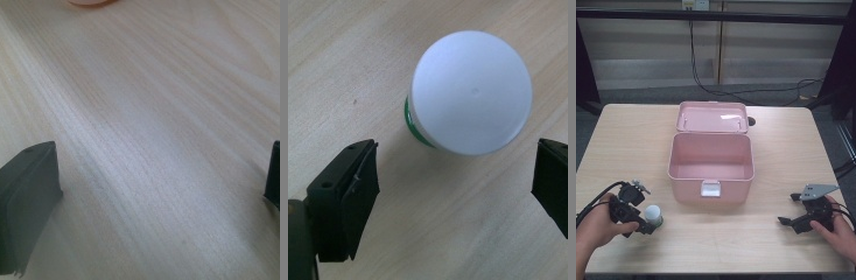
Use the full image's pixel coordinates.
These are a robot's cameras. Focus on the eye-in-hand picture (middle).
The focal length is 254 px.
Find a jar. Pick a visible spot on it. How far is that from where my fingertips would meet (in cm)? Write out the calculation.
Where the fingertips would meet: pixel (453, 157), depth ≈ 11.4 cm
Jar: pixel (470, 94), depth ≈ 8.1 cm
Forward = object depth - fingertip depth = 8.1 - 11.4 = -3.3 cm
Right of the fingertips ≈ 0.3 cm
Down from the fingertips ≈ -2.2 cm
Straight-line distance = sqrt(forward^2 + right^2 + down^2) = sqrt((-3.3)^2 + 0.3^2 + (-2.2)^2) = 4.0 cm
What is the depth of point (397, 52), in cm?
13.1
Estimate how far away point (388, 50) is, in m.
0.13
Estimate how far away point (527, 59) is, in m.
0.14
